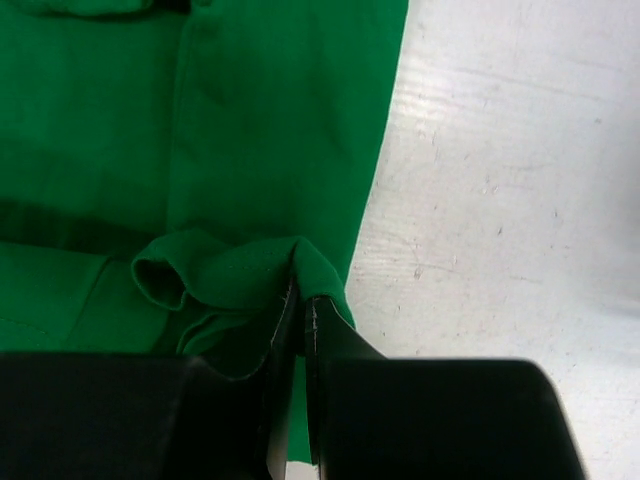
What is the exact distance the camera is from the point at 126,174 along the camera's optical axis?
0.559 feet

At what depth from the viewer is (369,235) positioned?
0.644ft

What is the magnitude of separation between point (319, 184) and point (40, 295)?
0.416 feet

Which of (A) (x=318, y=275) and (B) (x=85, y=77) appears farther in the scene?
(B) (x=85, y=77)

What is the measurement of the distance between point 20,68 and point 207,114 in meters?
0.075

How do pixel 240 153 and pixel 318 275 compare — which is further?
pixel 240 153

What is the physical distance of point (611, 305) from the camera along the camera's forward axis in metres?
0.223

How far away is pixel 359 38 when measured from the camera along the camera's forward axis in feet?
0.519

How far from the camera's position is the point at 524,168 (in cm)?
19.2

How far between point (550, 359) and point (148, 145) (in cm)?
24.8

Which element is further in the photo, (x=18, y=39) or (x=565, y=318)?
(x=565, y=318)

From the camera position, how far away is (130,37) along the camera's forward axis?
0.508ft

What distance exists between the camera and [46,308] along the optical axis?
0.162 metres

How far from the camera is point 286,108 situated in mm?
164

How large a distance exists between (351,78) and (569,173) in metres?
0.121

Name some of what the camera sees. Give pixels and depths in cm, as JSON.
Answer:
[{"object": "flat green cloth", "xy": [270, 121], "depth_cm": 16.5}]

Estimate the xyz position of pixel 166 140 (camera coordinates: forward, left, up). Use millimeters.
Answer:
(168, 66, 45)

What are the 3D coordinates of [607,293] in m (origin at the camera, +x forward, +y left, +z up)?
(0.220, -0.163, -0.027)
